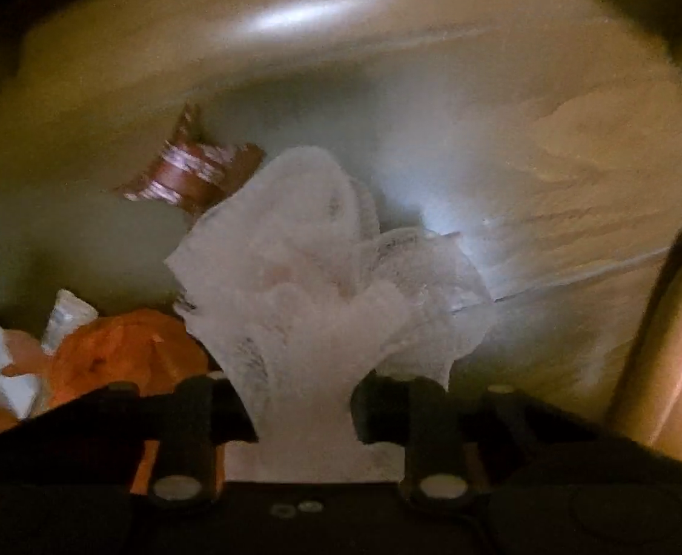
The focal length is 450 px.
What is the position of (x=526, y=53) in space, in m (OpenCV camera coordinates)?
(0.102, -0.118, 0.206)

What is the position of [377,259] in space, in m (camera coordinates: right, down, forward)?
(0.010, -0.005, 0.121)

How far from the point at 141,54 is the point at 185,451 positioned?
220 millimetres

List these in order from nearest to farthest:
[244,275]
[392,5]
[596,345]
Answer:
[244,275], [392,5], [596,345]

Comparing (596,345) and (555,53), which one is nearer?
(555,53)

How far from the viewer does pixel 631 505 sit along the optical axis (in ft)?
0.159

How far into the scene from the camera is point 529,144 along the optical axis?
214mm

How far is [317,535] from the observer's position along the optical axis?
0.050 m

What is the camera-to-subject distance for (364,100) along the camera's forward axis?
0.211 metres

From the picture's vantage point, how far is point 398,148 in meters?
0.215

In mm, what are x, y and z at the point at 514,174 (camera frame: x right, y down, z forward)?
(90, -52, 216)

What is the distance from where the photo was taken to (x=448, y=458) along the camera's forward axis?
0.220ft

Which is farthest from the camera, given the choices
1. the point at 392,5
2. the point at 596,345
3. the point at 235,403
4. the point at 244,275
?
the point at 596,345

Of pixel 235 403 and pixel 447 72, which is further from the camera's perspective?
pixel 447 72

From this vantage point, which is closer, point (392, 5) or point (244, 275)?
point (244, 275)

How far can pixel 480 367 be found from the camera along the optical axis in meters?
0.231

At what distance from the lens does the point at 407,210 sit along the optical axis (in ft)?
0.718

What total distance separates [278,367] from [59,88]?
0.220 meters

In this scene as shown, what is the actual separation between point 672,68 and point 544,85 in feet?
0.346

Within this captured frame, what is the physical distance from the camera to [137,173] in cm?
21.5

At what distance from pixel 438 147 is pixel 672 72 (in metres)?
0.174

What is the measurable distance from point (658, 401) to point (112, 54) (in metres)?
0.356

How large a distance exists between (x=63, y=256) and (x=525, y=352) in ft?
0.864
